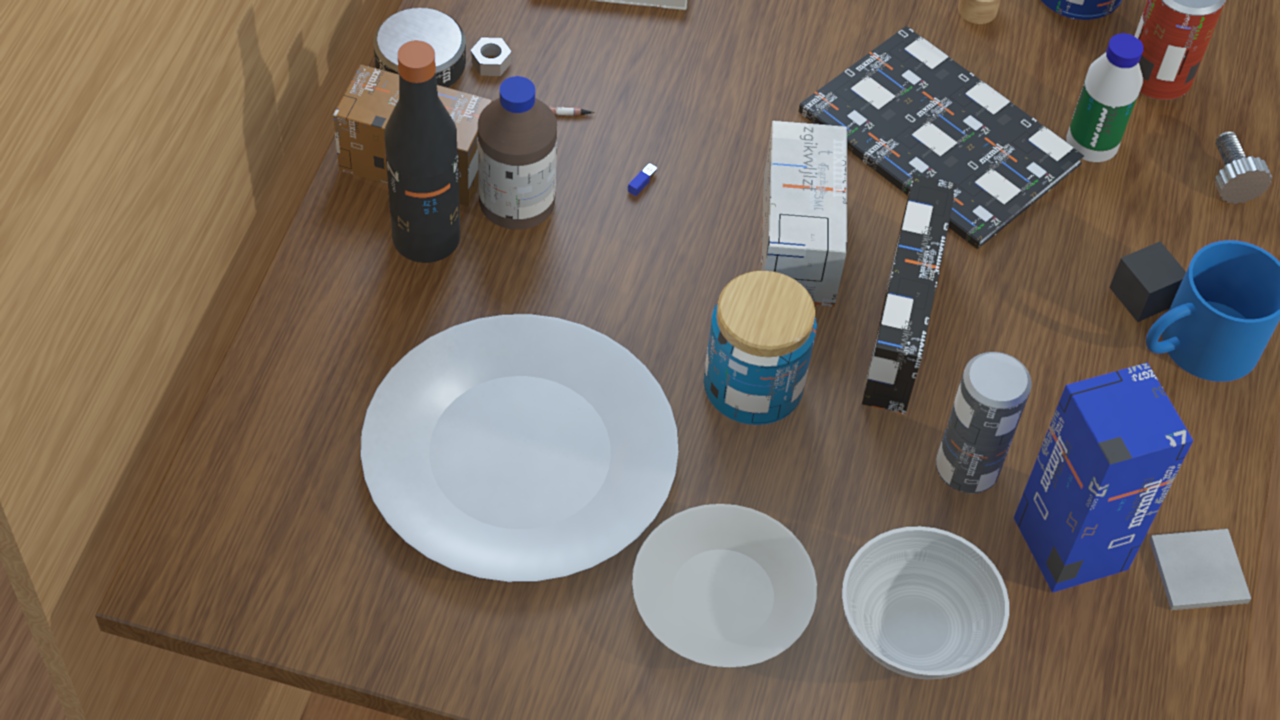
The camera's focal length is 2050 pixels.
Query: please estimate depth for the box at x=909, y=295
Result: about 1.69 meters
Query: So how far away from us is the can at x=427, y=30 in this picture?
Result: about 1.90 meters
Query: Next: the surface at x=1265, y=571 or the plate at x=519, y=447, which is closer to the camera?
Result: the plate at x=519, y=447
